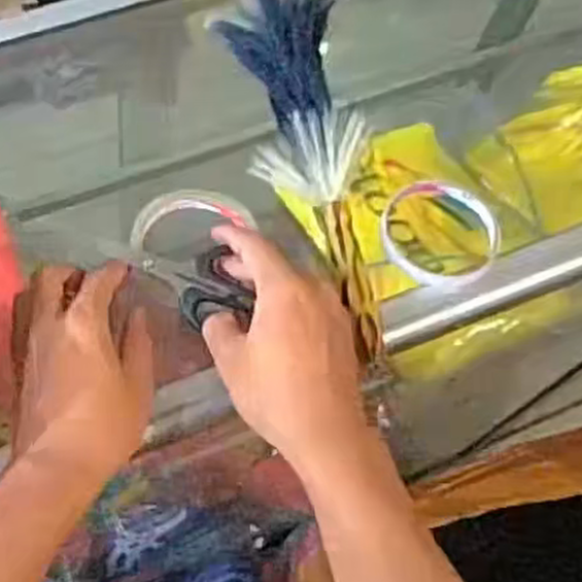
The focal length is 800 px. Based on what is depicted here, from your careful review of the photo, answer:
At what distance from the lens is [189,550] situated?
1.170 m

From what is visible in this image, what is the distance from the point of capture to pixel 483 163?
0.896 m

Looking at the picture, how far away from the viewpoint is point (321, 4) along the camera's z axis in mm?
634

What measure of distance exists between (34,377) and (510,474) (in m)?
0.601

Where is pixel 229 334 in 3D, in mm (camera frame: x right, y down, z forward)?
(-39, 26, 489)

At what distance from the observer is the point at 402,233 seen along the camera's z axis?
2.672 ft

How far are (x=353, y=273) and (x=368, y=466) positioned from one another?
0.498ft

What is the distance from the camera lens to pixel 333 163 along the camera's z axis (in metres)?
0.583

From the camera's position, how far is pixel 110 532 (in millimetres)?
1136

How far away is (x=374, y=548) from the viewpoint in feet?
1.384

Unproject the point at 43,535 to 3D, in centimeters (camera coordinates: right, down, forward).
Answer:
(-12.5, 12.4, 39.1)

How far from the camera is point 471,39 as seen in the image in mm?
995

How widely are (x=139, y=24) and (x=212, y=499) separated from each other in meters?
1.106

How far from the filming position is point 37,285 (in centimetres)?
48.9

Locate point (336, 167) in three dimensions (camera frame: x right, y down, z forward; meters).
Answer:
(0.029, -0.087, 0.583)
